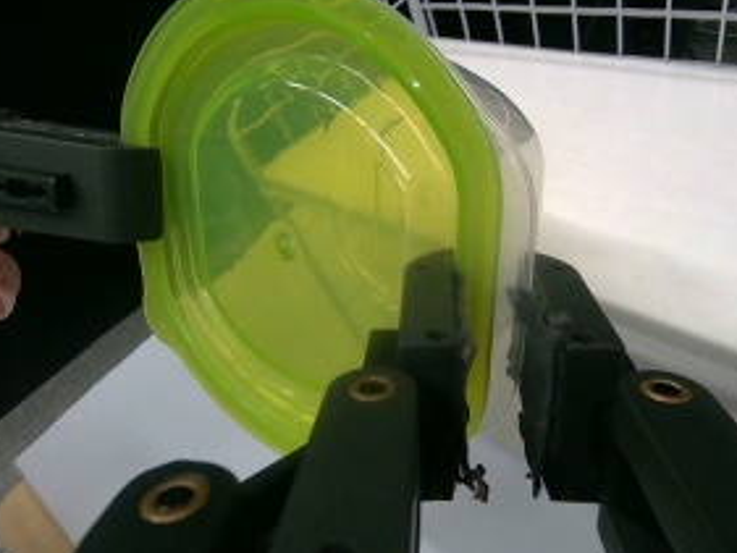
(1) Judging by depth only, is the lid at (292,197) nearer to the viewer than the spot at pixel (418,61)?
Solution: no
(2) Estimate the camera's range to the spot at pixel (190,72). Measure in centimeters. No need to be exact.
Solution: Around 13 centimeters.
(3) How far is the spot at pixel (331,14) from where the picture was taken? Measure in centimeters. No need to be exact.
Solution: About 10 centimeters.
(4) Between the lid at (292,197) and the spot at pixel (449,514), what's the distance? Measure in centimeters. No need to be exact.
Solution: About 29 centimeters, straight-line.
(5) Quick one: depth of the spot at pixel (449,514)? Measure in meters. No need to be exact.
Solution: It's about 0.36 meters away.
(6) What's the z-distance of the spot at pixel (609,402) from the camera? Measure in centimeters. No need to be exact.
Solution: Looks like 7 centimeters.
